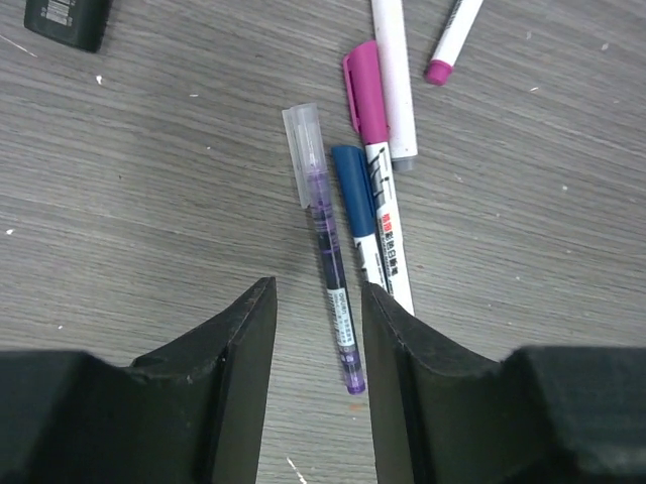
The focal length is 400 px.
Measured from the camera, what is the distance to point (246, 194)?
177 millimetres

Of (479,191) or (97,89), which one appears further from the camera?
(479,191)

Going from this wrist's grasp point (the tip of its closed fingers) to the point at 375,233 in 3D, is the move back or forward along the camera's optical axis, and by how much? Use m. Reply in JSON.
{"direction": "forward", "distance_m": 0.038}

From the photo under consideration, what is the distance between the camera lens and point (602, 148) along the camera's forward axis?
0.672 ft

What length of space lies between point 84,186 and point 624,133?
0.264 meters

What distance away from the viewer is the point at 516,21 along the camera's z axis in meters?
0.183

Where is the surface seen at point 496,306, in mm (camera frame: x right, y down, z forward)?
(93, 34, 213)

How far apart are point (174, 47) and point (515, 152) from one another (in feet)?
0.540

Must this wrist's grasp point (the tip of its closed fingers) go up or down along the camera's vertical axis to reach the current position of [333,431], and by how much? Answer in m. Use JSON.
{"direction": "down", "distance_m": 0.083}

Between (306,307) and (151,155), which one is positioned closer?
(151,155)

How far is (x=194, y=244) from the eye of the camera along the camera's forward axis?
0.177 meters

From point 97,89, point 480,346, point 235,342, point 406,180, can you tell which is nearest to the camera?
point 235,342

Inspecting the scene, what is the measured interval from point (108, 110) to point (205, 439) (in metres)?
0.147

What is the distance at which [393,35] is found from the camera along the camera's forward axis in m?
0.166

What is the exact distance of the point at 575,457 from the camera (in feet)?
0.099

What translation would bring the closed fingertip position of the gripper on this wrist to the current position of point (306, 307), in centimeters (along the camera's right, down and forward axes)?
(-0.6, 1.4, 4.3)

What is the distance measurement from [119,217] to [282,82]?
91 mm

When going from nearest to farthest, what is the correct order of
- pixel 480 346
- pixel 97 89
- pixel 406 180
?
pixel 97 89, pixel 406 180, pixel 480 346

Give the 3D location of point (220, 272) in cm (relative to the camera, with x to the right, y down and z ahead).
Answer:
(-4.7, 1.4, 18.2)

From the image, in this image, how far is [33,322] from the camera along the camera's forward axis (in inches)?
6.75

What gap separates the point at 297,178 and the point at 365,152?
3.3cm

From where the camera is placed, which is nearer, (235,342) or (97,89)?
(235,342)

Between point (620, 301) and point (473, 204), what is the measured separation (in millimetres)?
115

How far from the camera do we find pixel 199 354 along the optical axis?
0.257 feet

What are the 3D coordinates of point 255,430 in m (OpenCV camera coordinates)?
(-0.018, 0.050, 0.105)

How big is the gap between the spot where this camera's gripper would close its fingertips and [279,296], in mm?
45

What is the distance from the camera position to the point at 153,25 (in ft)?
0.513
